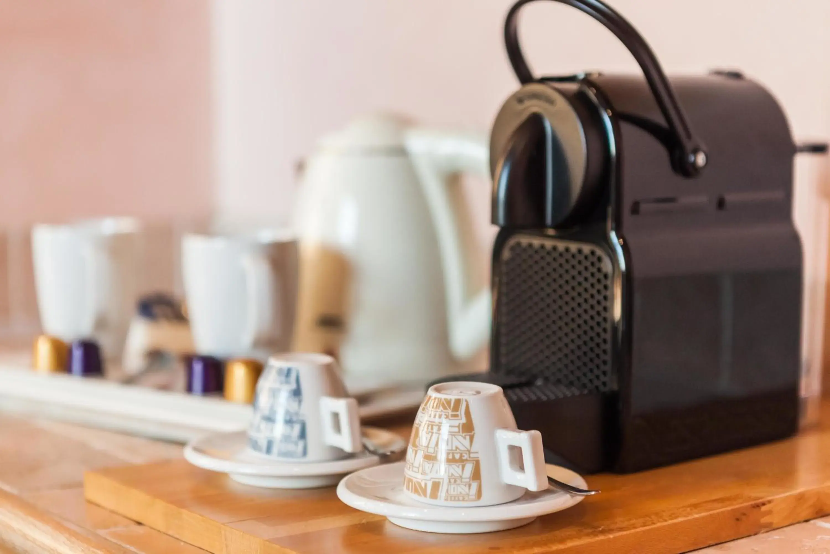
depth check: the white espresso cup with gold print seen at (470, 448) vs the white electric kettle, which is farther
The white electric kettle.
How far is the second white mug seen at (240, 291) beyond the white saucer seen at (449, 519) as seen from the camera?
About 355 mm.
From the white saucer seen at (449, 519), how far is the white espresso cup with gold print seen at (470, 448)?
About 39 mm.
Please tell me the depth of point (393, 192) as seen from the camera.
About 1234 mm.
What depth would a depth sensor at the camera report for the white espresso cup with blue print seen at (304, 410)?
About 936 mm.
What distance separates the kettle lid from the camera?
About 1249 mm.
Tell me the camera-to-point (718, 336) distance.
About 1002 mm.
